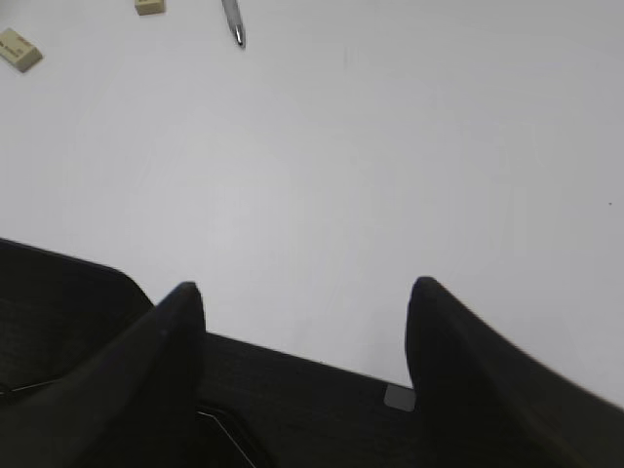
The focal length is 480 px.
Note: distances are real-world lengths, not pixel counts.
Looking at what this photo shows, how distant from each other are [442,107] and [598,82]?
0.417 feet

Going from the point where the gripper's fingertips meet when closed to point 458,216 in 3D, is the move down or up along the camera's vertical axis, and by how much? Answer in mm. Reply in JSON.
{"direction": "up", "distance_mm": 25}

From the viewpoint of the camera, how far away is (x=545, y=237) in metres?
0.33

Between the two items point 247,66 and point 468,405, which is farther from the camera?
point 247,66

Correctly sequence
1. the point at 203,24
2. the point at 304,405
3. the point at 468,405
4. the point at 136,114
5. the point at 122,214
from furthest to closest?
the point at 304,405, the point at 203,24, the point at 136,114, the point at 122,214, the point at 468,405

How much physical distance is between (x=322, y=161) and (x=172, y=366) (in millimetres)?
269

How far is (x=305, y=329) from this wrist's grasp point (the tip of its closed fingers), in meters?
0.19

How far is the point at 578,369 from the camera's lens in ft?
0.99

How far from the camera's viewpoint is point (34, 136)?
35.5cm

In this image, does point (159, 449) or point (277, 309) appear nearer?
point (159, 449)

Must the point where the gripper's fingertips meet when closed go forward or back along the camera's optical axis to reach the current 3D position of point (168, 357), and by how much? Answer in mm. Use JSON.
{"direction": "back", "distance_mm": 29}

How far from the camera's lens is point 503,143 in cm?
35.9

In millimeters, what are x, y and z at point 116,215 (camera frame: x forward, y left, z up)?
(333, 137, 0)

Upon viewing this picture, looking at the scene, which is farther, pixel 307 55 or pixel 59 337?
pixel 59 337

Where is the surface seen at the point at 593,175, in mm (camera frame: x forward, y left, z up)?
(350, -203, 29)

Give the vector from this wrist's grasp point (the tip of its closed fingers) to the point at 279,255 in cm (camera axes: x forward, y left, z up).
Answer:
(20.4, 2.2, -0.2)

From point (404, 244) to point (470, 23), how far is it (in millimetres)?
203

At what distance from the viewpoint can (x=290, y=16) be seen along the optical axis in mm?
399

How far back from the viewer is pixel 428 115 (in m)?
0.37

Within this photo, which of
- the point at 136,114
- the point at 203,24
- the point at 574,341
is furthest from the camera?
the point at 203,24

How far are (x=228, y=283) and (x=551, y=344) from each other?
0.21m

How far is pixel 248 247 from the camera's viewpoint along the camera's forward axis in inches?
12.86

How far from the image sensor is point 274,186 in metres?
0.34

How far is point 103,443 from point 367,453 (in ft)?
3.28

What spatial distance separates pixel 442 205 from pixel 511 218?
4.9 centimetres

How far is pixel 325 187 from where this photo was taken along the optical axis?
0.34 m

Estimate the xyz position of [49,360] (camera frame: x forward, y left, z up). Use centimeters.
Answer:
(103.0, 56.4, -30.8)
